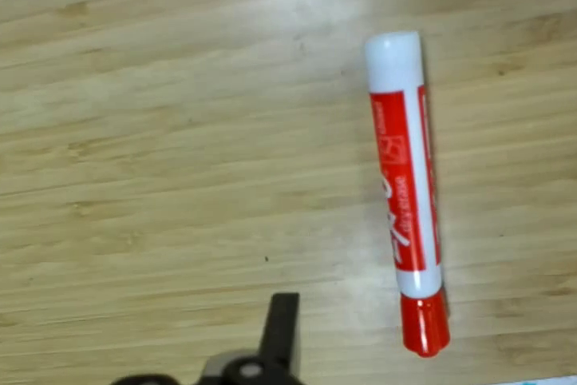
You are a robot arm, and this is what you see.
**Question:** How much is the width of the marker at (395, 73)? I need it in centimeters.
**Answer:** 1.7 cm

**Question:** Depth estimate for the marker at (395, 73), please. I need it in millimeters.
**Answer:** 187 mm

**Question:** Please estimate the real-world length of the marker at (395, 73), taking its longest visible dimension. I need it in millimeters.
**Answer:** 122 mm

